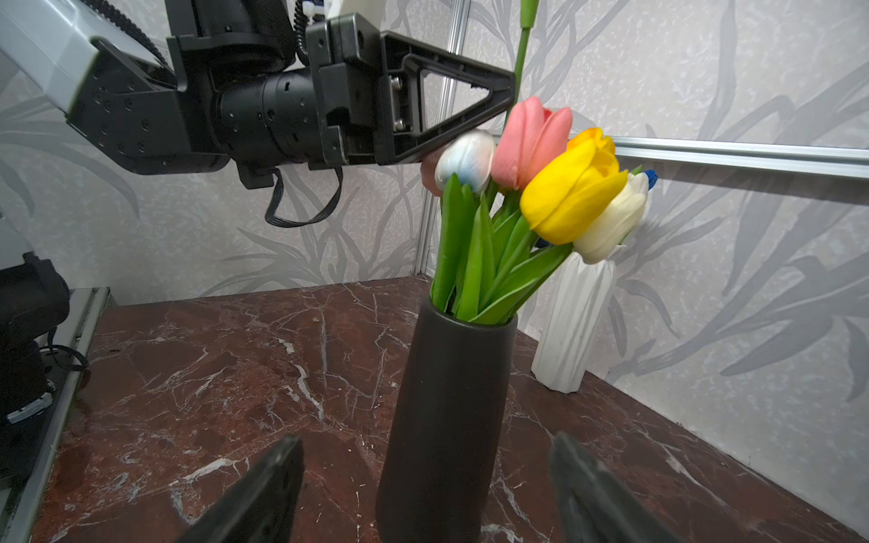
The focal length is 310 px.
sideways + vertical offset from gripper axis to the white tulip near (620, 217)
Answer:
10.4 centimeters to the right, then 4.1 centimeters up
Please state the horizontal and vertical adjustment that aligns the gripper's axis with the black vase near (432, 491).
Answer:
0.9 centimeters to the right, then 14.6 centimeters down
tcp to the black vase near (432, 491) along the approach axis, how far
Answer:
7.1 centimeters
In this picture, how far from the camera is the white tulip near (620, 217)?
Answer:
15.8 centimeters
